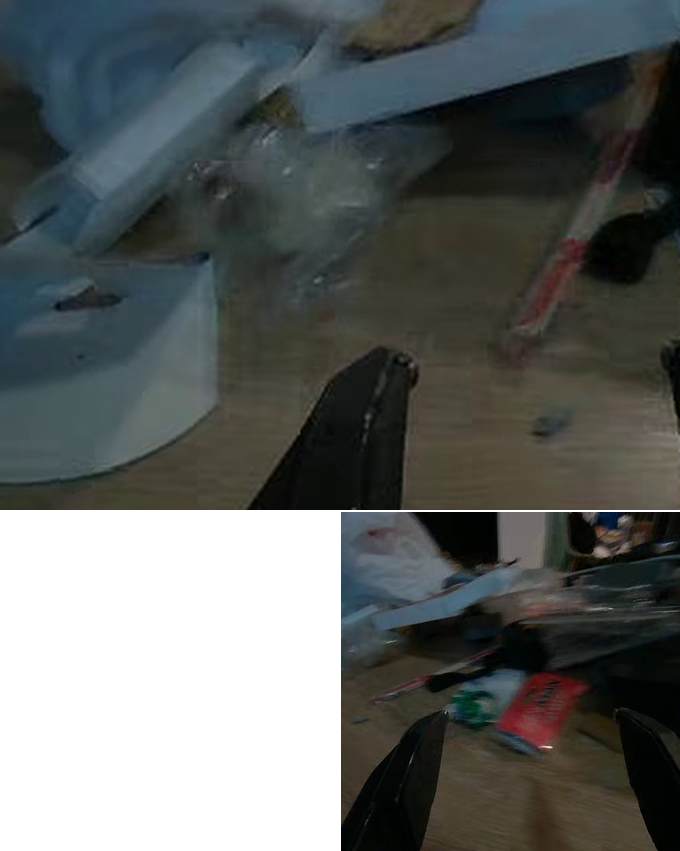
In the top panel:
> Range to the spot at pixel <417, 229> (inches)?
11.0
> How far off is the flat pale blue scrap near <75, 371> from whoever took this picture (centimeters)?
22.9
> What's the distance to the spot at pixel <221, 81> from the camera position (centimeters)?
29.0
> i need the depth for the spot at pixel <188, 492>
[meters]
0.200
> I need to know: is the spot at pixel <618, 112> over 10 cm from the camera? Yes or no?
yes
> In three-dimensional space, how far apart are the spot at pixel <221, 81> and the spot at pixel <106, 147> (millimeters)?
43
